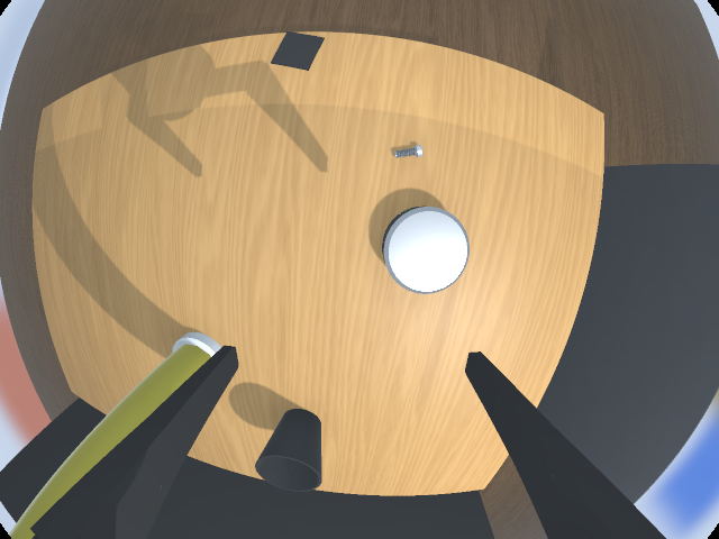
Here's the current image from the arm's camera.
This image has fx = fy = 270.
1. How far into the scene is the cup near (294, 445), counting from the camera? I need it in centimeters. Tell me briefly.
The cup near (294, 445) sits 26.5 centimeters from the camera.
2. Need depth of the point at (239, 88) from the camera. I need it in centimeters. Use a full sentence.
Measured from the camera, the point at (239, 88) is 24.3 centimeters away.
3. Depth-wise, how much farther is the point at (598, 380) than the bolt near (409, 152)? I need it in centimeters. Use a full sentence.
The distance from the camera to the point at (598, 380) exceeds that to the bolt near (409, 152) by 16.6 centimeters.
4. i need the depth for the point at (457, 302)
I need it in centimeters. Use a full sentence.
In this image, the depth of the point at (457, 302) is roughly 29.8 centimeters.
5. What distance separates the can near (425, 249) from the tile near (298, 51)? I need it in centimeters. Use a full sentence.
Measured point to point, the can near (425, 249) and the tile near (298, 51) are 25.9 centimeters apart.
6. The can near (425, 249) — depth? I need it in centimeters. Use a full sentence.
The distance from the camera to the can near (425, 249) is 24.9 centimeters.
7. The tile near (298, 51) is how far from the camera? I need it in centimeters. Use a full sentence.
In this image, the depth of the tile near (298, 51) is roughly 23.0 centimeters.
